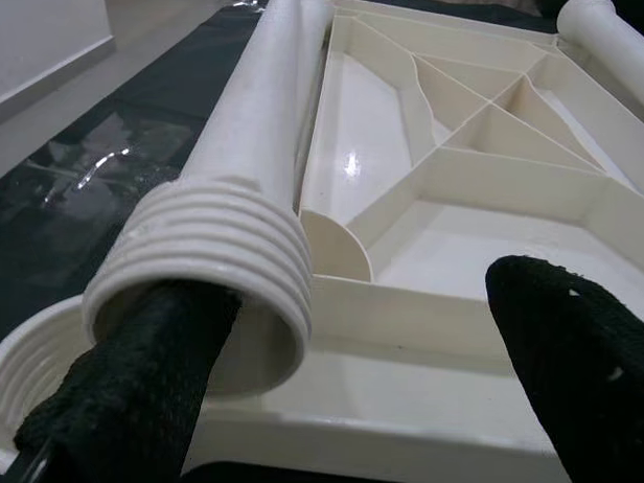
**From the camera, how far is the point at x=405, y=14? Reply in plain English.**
48.0 cm.

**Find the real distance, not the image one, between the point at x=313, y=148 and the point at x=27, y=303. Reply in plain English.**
Around 16.1 cm.

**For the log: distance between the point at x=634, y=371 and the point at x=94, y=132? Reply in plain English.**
30.8 cm

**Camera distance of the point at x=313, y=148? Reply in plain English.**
It's 25.3 cm away.

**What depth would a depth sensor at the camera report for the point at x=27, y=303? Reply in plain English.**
About 17.7 cm from the camera.

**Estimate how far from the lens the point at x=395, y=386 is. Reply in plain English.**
Approximately 15.2 cm.

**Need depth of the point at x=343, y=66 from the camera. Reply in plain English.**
It's 37.9 cm away.

